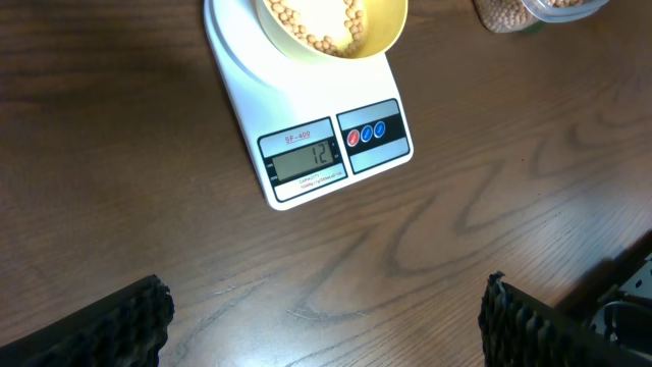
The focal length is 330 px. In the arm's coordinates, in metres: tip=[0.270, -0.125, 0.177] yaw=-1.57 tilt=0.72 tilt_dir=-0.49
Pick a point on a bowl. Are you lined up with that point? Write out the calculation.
Bowl: pixel (288, 44)
Spot straight below the gripper: (238, 259)
Gap right in the picture ≈ 0.015 m
Gap up in the picture ≈ 0.148 m
Picture right, in the arm's axes = (cos(yaw), sin(yaw)) = (cos(-1.57), sin(-1.57)) = (0.001, -1.000)
Picture up, in the arm's axes = (-sin(yaw), cos(yaw)) = (1.000, 0.001)
Move = gap right × picture right + gap up × picture up = 0.015 × (0.001, -1.000) + 0.148 × (1.000, 0.001) = (0.148, -0.015) m
Target = tip + move = (0.270, -0.125) + (0.148, -0.015) = (0.418, -0.140) m
Distance to move = √(0.148² + (-0.015)²) = 0.149 m
Lined up (within 0.02 m)? 0.149 ≥ 0.02, so no
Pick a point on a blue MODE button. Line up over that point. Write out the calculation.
Blue MODE button: pixel (379, 128)
Spot straight below the gripper: (238, 259)
Gap right in the picture ≈ 0.118 m
Gap up in the picture ≈ 0.118 m
Picture right, in the arm's axes = (cos(yaw), sin(yaw)) = (cos(-1.57), sin(-1.57)) = (0.001, -1.000)
Picture up, in the arm's axes = (-sin(yaw), cos(yaw)) = (1.000, 0.001)
Move = gap right × picture right + gap up × picture up = 0.118 × (0.001, -1.000) + 0.118 × (1.000, 0.001) = (0.118, -0.118) m
Target = tip + move = (0.270, -0.125) + (0.118, -0.118) = (0.388, -0.243) m
Distance to move = √(0.118² + (-0.118)²) = 0.167 m
Lined up before moving (within 0.02 m)? 0.167 ≥ 0.02, so no
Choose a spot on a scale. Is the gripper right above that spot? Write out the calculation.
Scale: pixel (320, 113)
Spot straight below the gripper: (238, 259)
Gap right in the picture ≈ 0.058 m
Gap up in the picture ≈ 0.122 m
Picture right, in the arm's axes = (cos(yaw), sin(yaw)) = (cos(-1.57), sin(-1.57)) = (0.001, -1.000)
Picture up, in the arm's axes = (-sin(yaw), cos(yaw)) = (1.000, 0.001)
Move = gap right × picture right + gap up × picture up = 0.058 × (0.001, -1.000) + 0.122 × (1.000, 0.001) = (0.122, -0.058) m
Target = tip + move = (0.270, -0.125) + (0.122, -0.058) = (0.392, -0.183) m
Distance to move = √(0.122² + (-0.058)²) = 0.135 m
Lined up (within 0.02 m)? 0.135 ≥ 0.02, so no
